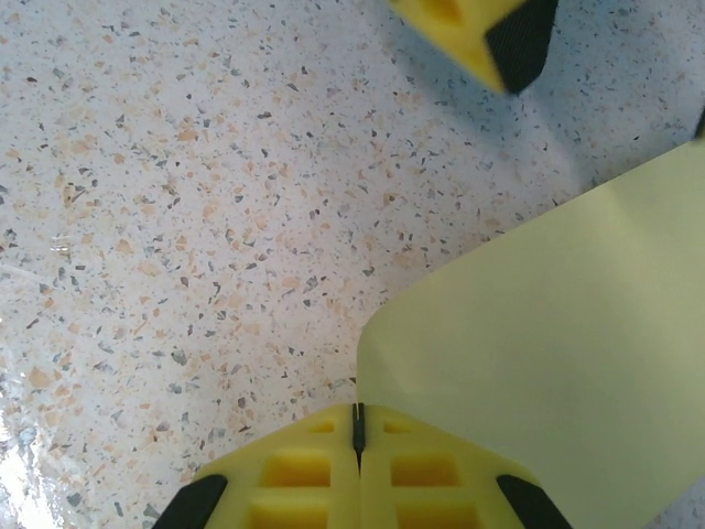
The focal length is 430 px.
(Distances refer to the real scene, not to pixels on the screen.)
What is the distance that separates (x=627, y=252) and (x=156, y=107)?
160 mm

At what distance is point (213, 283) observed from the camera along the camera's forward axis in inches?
4.77

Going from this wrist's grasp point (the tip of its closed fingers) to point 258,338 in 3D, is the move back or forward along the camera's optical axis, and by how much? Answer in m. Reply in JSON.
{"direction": "forward", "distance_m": 0.028}

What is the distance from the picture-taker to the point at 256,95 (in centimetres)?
13.7

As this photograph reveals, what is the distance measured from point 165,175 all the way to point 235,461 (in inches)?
3.51

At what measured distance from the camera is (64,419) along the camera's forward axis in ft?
0.35

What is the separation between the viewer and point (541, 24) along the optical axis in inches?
3.92

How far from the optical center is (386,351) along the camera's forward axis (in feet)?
0.42

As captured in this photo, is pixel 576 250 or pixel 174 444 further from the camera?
pixel 576 250

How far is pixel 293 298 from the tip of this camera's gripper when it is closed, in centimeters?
4.6

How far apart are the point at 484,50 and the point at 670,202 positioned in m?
0.11

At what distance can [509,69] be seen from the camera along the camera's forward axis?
99 mm

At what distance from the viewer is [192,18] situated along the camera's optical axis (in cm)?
13.7

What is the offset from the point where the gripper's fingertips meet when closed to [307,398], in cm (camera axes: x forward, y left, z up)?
(2.8, 1.4, -0.2)

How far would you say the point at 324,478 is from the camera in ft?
0.23

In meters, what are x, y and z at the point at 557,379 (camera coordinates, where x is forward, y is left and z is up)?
(0.133, -0.063, -0.034)

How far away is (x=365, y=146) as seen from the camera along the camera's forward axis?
14.2 cm

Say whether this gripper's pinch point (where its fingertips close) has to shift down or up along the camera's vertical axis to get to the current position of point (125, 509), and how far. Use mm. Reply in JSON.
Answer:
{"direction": "down", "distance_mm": 25}

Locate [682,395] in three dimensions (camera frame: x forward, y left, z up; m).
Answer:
(0.140, -0.108, -0.041)

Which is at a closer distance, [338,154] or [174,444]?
[174,444]

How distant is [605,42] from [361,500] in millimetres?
205

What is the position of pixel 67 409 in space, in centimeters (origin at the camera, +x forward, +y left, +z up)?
(10.6, 7.1, -3.5)

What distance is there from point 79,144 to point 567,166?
16.2 centimetres

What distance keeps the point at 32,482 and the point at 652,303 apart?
0.613ft
